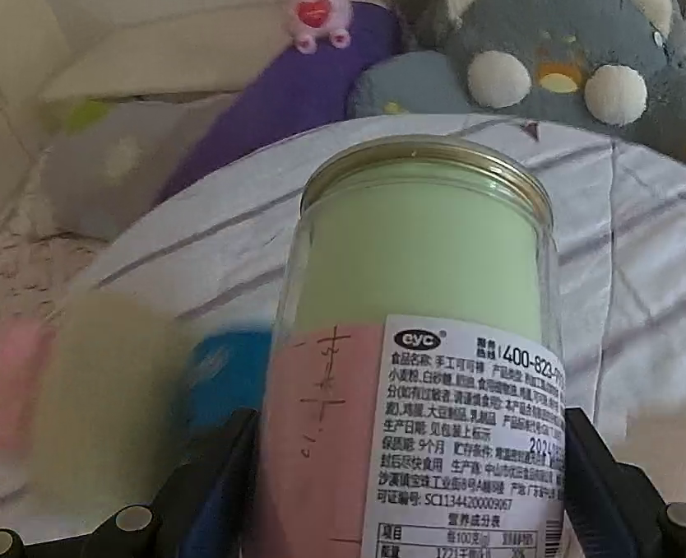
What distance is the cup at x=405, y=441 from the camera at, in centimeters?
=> 7.6 cm
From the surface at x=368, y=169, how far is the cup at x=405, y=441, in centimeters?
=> 6.0 cm
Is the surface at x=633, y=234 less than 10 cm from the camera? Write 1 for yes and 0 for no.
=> 0
